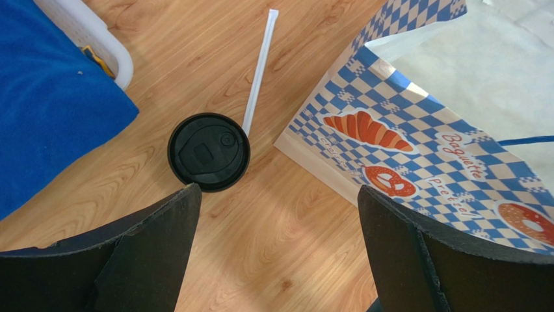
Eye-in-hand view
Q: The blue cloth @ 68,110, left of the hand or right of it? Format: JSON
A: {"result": "left"}
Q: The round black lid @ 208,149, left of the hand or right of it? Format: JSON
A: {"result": "left"}
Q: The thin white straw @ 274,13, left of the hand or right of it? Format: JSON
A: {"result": "left"}
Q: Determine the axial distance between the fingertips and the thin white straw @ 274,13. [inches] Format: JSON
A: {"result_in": 15.0}
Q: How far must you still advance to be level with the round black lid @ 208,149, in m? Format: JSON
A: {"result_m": 0.115}
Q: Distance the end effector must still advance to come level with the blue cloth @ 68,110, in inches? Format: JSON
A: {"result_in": 4.7}
